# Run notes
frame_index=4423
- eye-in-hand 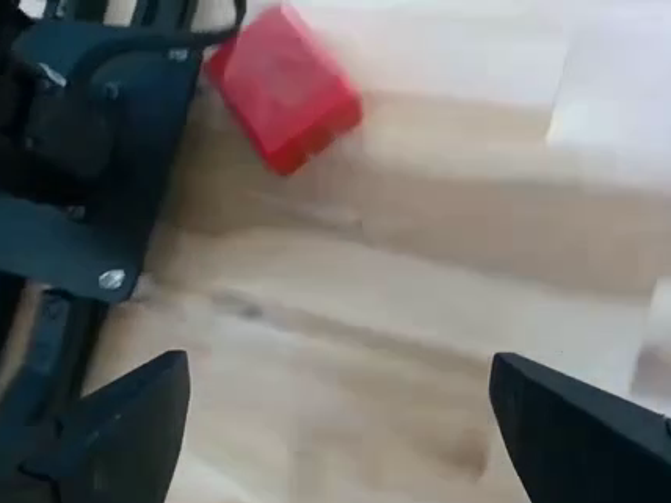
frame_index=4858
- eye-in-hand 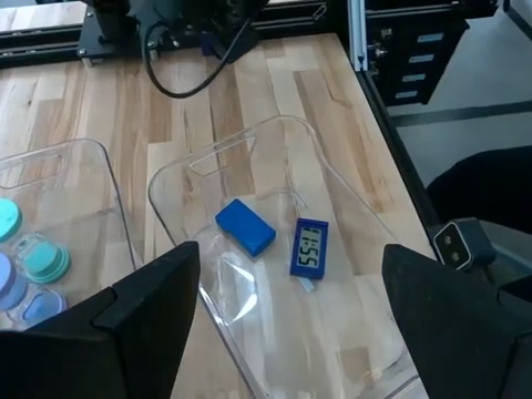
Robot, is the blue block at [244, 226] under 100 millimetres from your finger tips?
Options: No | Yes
No
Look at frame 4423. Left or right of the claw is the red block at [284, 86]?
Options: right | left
left
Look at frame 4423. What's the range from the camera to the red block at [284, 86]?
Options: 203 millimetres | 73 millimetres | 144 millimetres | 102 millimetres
203 millimetres
